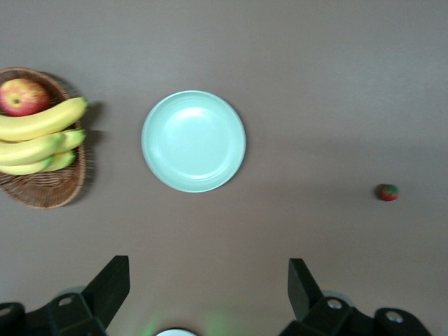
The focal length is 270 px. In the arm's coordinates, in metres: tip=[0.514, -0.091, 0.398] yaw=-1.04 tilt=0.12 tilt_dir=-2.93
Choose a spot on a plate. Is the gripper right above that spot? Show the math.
Plate: pixel (193, 136)
Spot straight below the gripper: (228, 162)
Error right in the image ≈ -0.070 m
Error up in the image ≈ 0.053 m
Image right, in the arm's axes = (cos(yaw), sin(yaw)) = (cos(-1.04), sin(-1.04)) = (0.506, -0.862)
Image up, in the arm's axes = (-sin(yaw), cos(yaw)) = (0.862, 0.506)
Move = error right × image right + error up × image up = -0.070 × (0.506, -0.862) + 0.053 × (0.862, 0.506) = (0.010, 0.087) m
New position = tip + move = (0.514, -0.091) + (0.010, 0.087) = (0.524, -0.004) m
Distance to move = √(0.010² + 0.087²) = 0.088 m
Lined up (within 0.02 m)? 0.088 ≥ 0.02, so no
